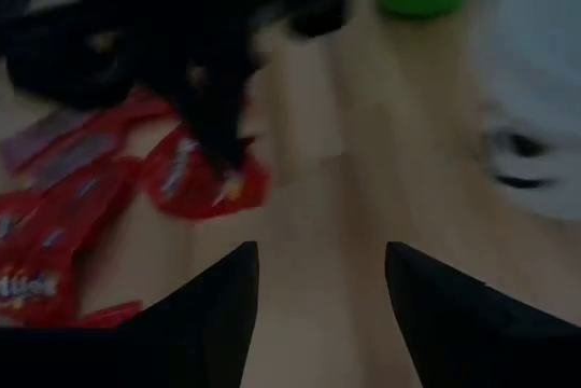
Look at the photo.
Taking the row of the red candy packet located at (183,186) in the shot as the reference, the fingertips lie below it.
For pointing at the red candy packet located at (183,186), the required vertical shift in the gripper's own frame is down.
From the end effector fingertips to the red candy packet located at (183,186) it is 216 millimeters.
